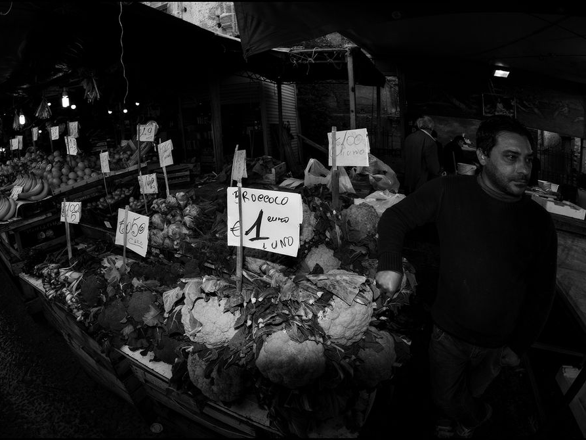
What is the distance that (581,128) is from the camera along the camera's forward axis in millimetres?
8137

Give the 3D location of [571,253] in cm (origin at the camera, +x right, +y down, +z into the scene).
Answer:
(299, 36, 318)

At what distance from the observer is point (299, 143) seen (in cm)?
1102

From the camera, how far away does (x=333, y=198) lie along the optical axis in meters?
2.83

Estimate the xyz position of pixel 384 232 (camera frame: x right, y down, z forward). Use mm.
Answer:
(567, 80, 1829)

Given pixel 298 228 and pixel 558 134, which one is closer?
pixel 298 228

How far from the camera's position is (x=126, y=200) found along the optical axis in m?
5.14

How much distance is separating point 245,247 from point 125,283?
48.1 inches

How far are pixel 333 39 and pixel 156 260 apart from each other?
43.1 feet

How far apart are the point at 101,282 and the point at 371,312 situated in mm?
2478

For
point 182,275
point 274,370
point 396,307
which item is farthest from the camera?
point 182,275

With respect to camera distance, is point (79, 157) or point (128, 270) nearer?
point (128, 270)

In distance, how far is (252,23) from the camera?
1919 millimetres

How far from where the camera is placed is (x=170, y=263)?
2.94 metres

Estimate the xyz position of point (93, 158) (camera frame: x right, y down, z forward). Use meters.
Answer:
(-4.45, -1.37, 6.67)

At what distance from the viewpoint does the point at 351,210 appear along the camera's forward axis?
9.32ft

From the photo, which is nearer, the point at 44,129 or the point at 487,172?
the point at 487,172

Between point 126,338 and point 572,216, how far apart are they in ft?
18.7

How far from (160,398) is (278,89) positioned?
28.4 feet

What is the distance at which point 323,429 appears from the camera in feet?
5.41

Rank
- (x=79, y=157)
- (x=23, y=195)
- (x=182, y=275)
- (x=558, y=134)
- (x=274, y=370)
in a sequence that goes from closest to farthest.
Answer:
(x=274, y=370) < (x=182, y=275) < (x=23, y=195) < (x=79, y=157) < (x=558, y=134)

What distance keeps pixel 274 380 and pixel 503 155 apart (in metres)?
1.78

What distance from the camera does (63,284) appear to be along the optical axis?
10.3 ft
